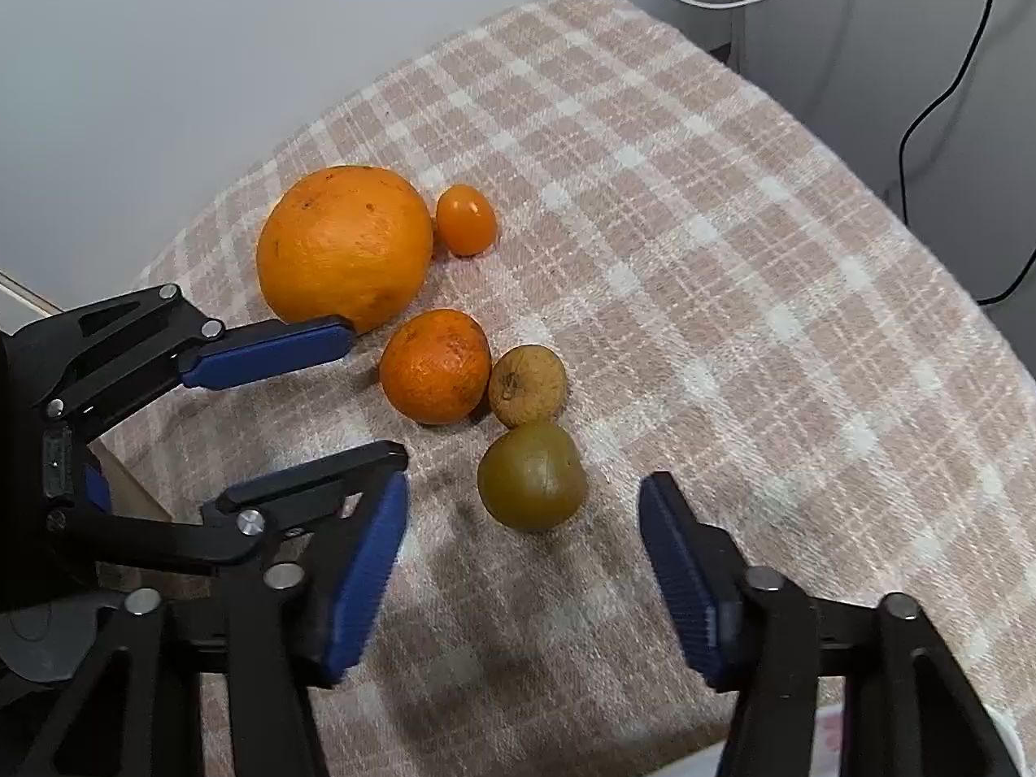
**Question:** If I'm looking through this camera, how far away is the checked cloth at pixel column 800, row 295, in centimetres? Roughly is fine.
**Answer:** Close to 16 cm.

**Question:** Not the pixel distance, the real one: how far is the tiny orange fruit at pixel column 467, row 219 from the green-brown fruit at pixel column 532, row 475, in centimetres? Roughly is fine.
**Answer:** Close to 10 cm.

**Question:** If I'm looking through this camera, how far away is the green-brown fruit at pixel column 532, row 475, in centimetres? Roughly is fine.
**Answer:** I'd estimate 14 cm.

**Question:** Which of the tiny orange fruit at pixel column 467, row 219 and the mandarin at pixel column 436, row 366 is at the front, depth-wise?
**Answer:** The mandarin is nearer the lens.

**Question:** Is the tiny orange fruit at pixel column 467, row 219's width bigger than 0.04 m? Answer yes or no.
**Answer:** No.

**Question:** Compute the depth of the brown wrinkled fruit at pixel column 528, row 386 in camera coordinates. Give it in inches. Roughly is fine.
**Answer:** About 6 in.

